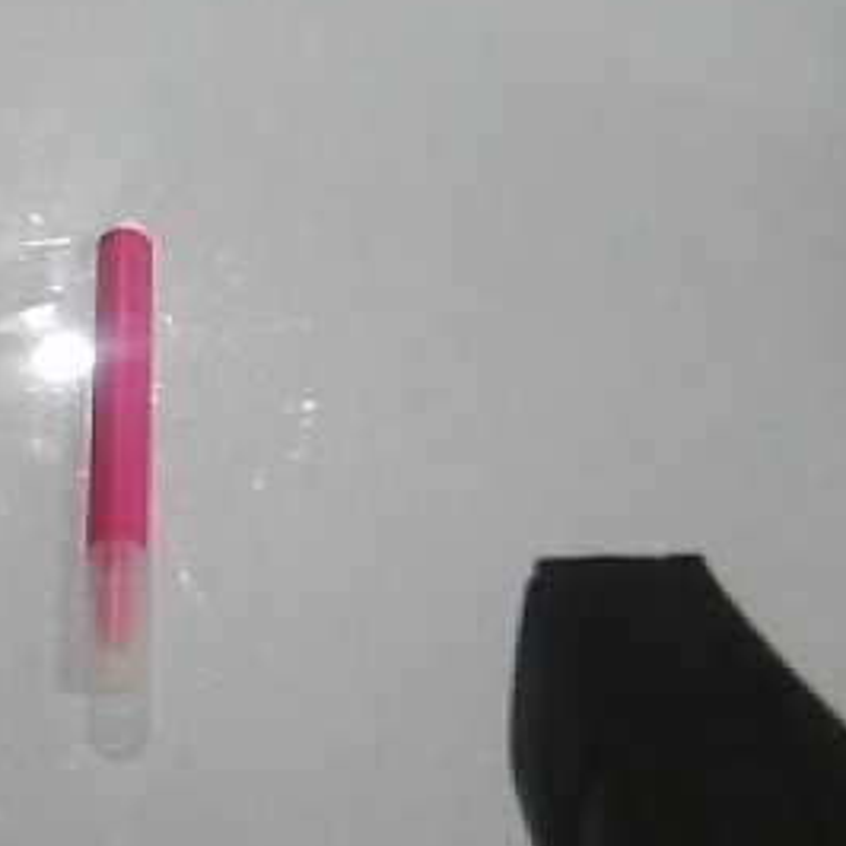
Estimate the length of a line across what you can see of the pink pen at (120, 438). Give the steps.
Physical span ≈ 14.2 cm
Opposite edges: (115, 755), (124, 227)
Apparent span = √((124 - 115)² + (755 - 227)²) = 528 px
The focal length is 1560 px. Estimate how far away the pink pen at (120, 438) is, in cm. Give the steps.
Depth = focal length × physical span / apparent span = 1560 × 14.2 / 528 = 42.0 cm
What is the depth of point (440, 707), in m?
0.376
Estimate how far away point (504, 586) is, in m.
0.393
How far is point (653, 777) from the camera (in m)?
0.085
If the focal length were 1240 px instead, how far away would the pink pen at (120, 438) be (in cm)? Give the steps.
Depth = focal length × physical span / apparent span = 1240 × 14.2 / 528 = 33.3 cm
